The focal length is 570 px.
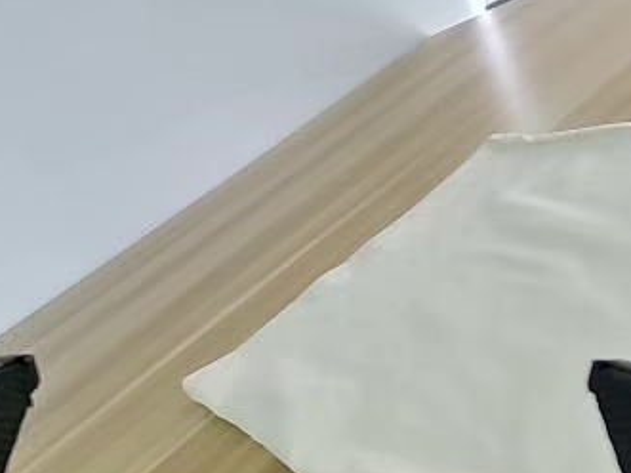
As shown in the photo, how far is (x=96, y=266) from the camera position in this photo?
694 millimetres

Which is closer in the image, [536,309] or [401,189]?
[536,309]

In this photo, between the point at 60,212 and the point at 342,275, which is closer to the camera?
the point at 342,275

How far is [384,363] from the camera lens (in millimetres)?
281

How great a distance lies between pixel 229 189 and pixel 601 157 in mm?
479

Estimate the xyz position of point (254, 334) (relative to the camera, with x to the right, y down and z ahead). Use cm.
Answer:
(-3.9, 6.4, 36.5)

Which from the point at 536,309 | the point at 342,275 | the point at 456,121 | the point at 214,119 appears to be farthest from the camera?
the point at 214,119

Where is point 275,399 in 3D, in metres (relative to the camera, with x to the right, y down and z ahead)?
(-0.021, 0.085, 0.291)

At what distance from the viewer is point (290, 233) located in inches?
19.53

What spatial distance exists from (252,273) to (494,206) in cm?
19.3

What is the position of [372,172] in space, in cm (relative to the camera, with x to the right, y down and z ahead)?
(5.1, -5.6, 53.1)

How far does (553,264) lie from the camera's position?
0.956 ft

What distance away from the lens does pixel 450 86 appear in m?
0.653

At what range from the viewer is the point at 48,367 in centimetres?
51.0

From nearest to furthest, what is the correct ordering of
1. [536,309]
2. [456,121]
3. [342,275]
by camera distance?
1. [536,309]
2. [342,275]
3. [456,121]

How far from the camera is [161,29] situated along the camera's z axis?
2.341 feet

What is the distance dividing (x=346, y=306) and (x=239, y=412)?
0.093 m

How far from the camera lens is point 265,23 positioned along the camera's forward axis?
2.581ft

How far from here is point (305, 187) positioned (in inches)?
23.45

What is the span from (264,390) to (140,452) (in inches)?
3.18

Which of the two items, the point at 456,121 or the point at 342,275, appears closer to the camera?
the point at 342,275

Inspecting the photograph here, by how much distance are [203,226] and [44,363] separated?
0.743 feet

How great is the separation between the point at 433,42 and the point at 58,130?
538 millimetres
